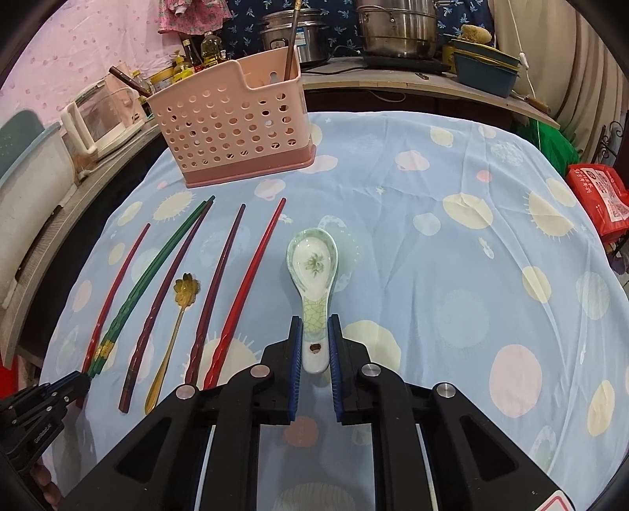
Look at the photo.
i need the depth for the spot at pixel (423, 81)
No need to be exact.
=> 44 centimetres.
distance from the spot at pixel (208, 429) to the spot at pixel (423, 81)? No need to be exact.
=> 71 centimetres.
Work out how far the spot at pixel (298, 120) is from the camera's viewpoint. No need to be exact.
=> 23 centimetres.
For this image, is the spot at pixel (472, 437) less than 2.5 centimetres away from the camera?
=> No.
Is the spot at pixel (342, 271) nearer the camera than the spot at pixel (208, 429), or is it the reverse?
=> The spot at pixel (208, 429).
